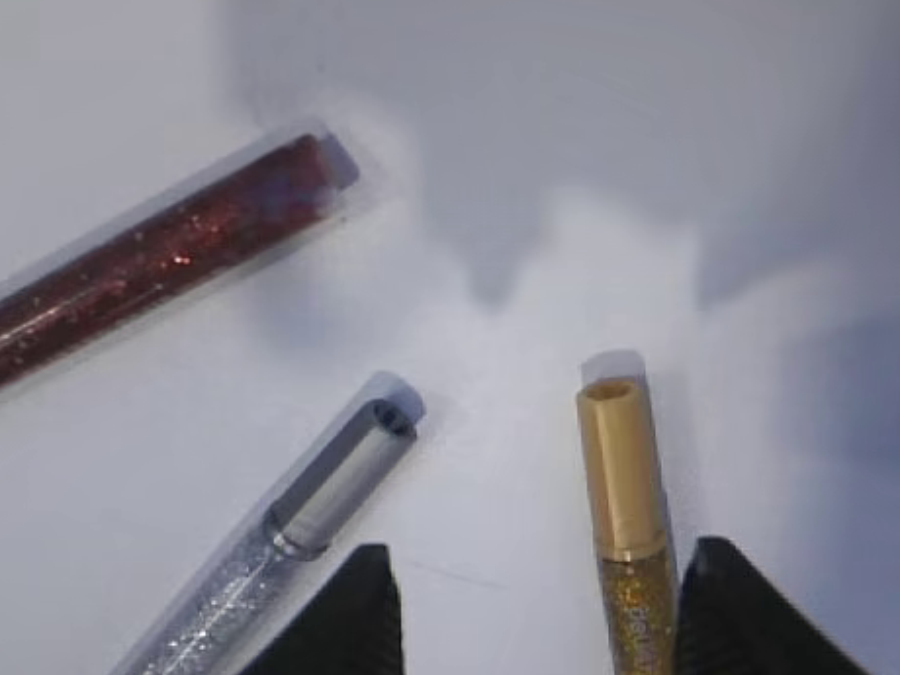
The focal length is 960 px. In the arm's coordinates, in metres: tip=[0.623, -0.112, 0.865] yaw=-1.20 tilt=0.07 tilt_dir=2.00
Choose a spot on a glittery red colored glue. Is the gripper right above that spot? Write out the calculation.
Glittery red colored glue: at (272, 198)
Going straight down, the gripper lands at: (553, 356)
Gap right in the picture ≈ -0.048 m
Gap up in the picture ≈ 0.031 m
Picture right, in the arm's axes = (cos(yaw), sin(yaw)) = (cos(-1.20), sin(-1.20)) = (0.362, -0.932)
Picture up, in the arm's axes = (-sin(yaw), cos(yaw)) = (0.932, 0.362)
Move = gap right * picture right + gap up * picture up = -0.048 * (0.362, -0.932) + 0.031 * (0.932, 0.362) = (0.012, 0.056) m
Target = tip + move = (0.623, -0.112) + (0.012, 0.056) = (0.635, -0.056) m
Length of the move = sqrt(0.012^2 + 0.056^2) = 0.057 m
Lined up (within 0.02 m)? 0.057 >= 0.02, so no
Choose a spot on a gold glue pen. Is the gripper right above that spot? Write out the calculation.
Gold glue pen: at (621, 452)
Going straight down, the gripper lands at: (553, 356)
Gap right in the picture ≈ 0.013 m
Gap up in the picture ≈ -0.014 m
Picture right, in the arm's axes = (cos(yaw), sin(yaw)) = (cos(-1.20), sin(-1.20)) = (0.362, -0.932)
Picture up, in the arm's axes = (-sin(yaw), cos(yaw)) = (0.932, 0.362)
Move = gap right * picture right + gap up * picture up = 0.013 * (0.362, -0.932) + (-0.014) * (0.932, 0.362) = (-0.008, -0.017) m
Target = tip + move = (0.623, -0.112) + (-0.008, -0.017) = (0.615, -0.129) m
Length of the move = sqrt((-0.008)^2 + (-0.017)^2) = 0.019 m
Lined up (within 0.02 m)? 0.019 < 0.02, so yes
